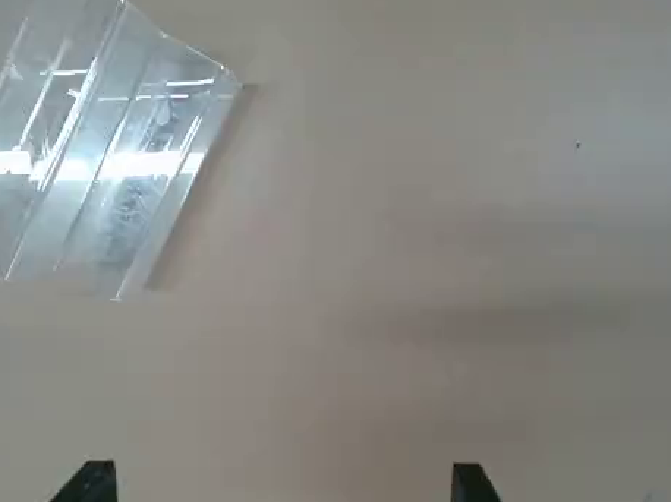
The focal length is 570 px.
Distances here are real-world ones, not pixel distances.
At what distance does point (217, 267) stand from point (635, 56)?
1.514ft

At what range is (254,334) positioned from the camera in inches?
23.46

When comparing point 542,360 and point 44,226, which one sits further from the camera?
point 542,360

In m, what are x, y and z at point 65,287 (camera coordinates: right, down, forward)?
(-0.287, 0.039, 0.591)

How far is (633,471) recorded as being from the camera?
1.995ft

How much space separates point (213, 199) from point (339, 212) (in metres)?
0.129

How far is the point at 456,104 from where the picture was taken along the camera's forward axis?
0.574 meters

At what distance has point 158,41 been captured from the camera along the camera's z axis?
552 mm

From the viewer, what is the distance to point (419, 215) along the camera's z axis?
1.916 feet

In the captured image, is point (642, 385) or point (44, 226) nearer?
point (44, 226)

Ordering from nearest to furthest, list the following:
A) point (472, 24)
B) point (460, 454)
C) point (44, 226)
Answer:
point (44, 226)
point (472, 24)
point (460, 454)

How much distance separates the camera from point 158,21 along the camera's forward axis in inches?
22.24

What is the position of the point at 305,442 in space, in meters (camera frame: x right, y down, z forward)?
(-0.033, 0.210, 0.607)

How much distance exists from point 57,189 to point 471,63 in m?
0.410

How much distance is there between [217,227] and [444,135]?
24.7cm

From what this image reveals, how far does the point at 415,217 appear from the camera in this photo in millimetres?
584

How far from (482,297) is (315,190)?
8.05 inches

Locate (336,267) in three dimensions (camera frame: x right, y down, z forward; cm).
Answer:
(0.0, 1.7, 58.9)

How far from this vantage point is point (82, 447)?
60.8 cm

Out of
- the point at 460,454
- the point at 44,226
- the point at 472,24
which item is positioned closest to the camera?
the point at 44,226

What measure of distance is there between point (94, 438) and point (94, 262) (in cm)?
19.7

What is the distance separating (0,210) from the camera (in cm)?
49.5
